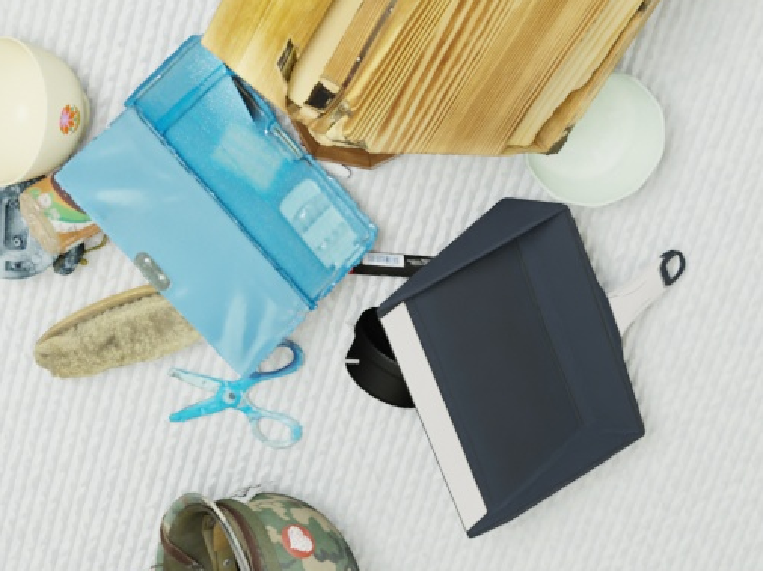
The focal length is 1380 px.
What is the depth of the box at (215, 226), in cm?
110.3
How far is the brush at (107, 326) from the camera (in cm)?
118.0
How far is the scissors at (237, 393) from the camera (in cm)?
121.7
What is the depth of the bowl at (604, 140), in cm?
114.0
